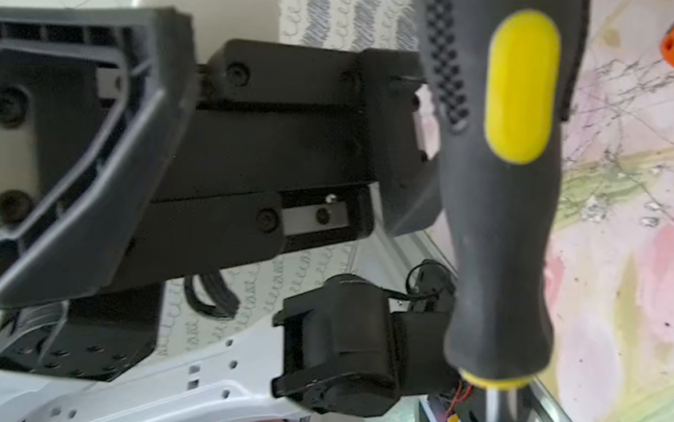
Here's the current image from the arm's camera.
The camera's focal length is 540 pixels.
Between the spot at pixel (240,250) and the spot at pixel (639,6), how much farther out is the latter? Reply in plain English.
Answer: 12.7 cm more distance.
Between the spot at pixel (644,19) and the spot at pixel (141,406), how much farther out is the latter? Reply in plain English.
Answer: 14.3 cm more distance.
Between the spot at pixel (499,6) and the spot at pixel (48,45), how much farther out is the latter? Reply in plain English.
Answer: 7.1 cm more distance.
